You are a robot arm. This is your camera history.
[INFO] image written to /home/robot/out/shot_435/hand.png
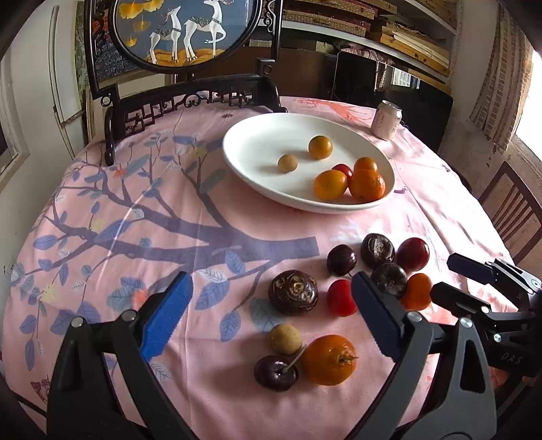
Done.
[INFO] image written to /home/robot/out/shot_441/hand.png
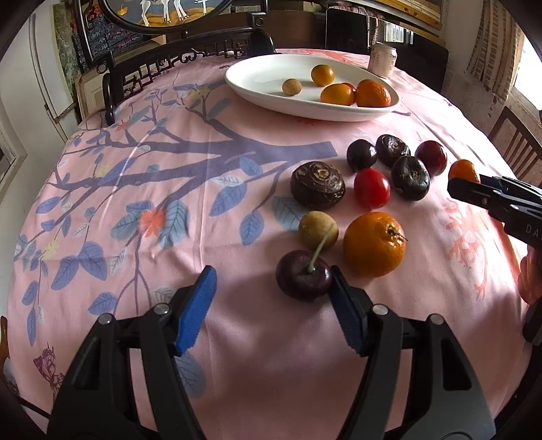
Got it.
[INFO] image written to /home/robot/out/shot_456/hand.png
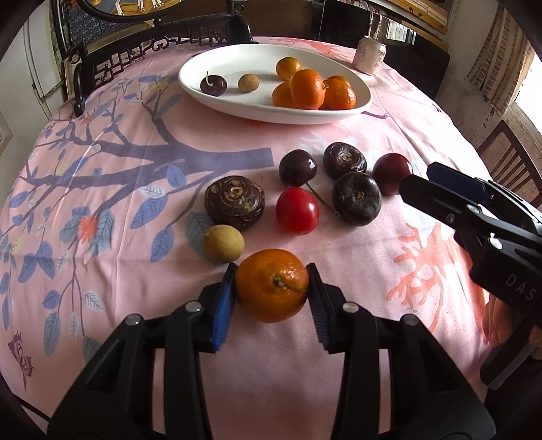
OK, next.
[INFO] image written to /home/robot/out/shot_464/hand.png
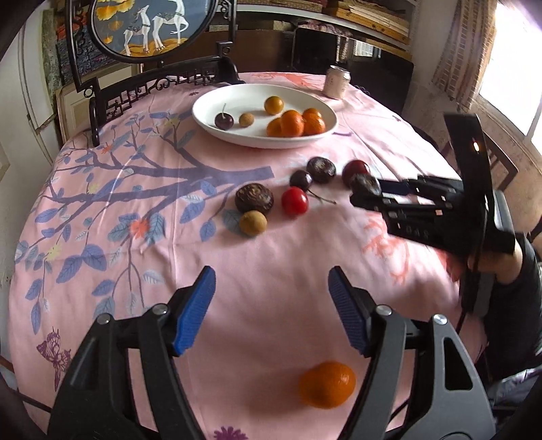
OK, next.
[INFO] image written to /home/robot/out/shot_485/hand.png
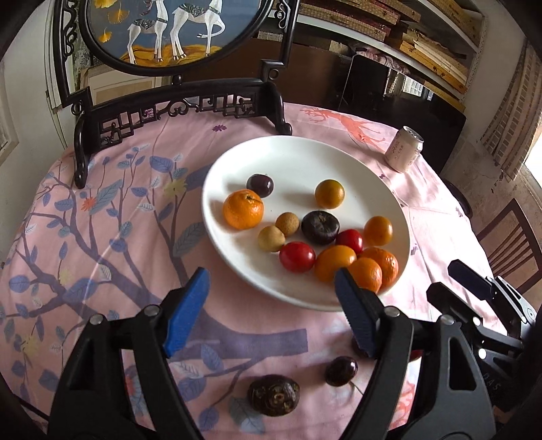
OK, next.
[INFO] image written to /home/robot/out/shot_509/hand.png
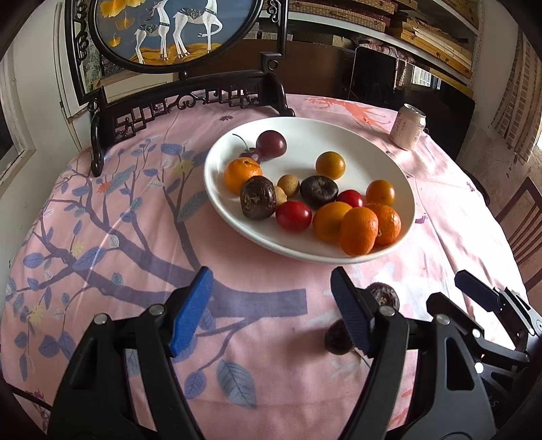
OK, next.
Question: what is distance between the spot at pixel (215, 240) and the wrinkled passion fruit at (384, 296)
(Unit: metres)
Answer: ~0.161 meters.

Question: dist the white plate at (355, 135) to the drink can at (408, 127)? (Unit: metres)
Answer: ~0.149 meters.

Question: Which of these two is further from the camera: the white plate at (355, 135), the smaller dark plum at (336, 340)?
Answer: The white plate.

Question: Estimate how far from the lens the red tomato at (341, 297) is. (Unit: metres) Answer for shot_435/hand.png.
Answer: ~0.150 meters.

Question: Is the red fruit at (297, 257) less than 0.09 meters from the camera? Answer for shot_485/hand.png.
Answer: Nope.

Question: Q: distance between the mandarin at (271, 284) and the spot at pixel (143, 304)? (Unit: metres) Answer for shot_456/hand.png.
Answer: ~0.088 meters.

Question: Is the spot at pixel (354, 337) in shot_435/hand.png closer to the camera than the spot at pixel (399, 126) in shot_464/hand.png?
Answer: Yep.

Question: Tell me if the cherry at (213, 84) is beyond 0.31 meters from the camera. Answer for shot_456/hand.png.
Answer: Nope.

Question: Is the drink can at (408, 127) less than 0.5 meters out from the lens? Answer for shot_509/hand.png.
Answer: Yep.

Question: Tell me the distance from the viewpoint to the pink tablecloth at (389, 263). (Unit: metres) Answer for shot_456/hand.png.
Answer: ~0.140 meters.

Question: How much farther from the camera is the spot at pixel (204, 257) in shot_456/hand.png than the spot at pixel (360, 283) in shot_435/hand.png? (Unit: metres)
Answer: 0.031 meters.

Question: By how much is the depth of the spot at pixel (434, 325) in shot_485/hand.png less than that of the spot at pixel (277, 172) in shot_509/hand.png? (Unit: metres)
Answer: 0.197 meters.

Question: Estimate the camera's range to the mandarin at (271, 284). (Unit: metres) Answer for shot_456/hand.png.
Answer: ~0.092 meters.

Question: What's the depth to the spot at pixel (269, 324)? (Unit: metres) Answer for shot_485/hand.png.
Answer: ~0.165 meters.

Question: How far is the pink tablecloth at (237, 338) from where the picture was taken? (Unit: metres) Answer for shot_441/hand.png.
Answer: ~0.101 meters.

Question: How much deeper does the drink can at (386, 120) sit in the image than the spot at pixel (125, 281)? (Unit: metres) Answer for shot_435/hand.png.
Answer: ~0.238 meters.

